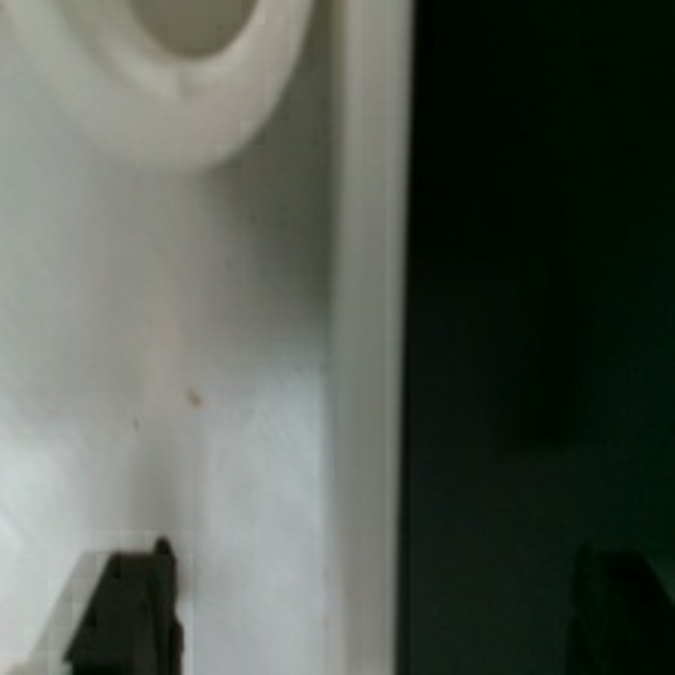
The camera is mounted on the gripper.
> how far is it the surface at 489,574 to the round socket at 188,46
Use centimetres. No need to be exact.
My estimate is 8 centimetres.
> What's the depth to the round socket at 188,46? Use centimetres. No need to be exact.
Close to 8 centimetres.
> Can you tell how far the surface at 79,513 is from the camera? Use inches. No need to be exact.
About 4 inches from the camera.
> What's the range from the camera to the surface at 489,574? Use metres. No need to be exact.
Maybe 0.10 metres.
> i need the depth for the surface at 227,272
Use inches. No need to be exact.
I'd estimate 3 inches.
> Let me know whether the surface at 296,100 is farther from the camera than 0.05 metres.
yes
